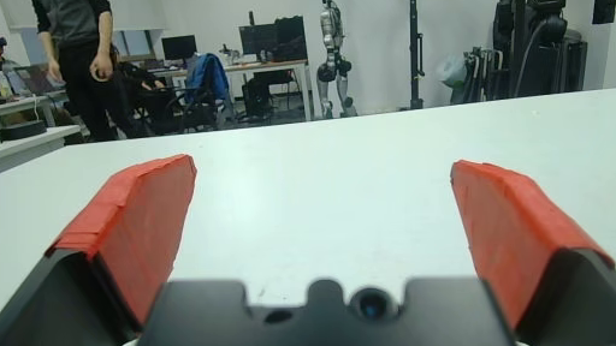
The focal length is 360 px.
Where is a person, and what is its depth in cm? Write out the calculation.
Location: (71, 11)
Opposite edges: (37, 29), (112, 16)
Apparent size = √((112 - 37)² + (29 - 16)²) = 76 px
Actual size ≈ 39.7 cm
Depth = focal length · actual size / apparent size = 360 · 39.7 / 76 = 188.1 cm
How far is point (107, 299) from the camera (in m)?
0.082
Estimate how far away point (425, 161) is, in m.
0.418
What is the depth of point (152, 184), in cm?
10.3
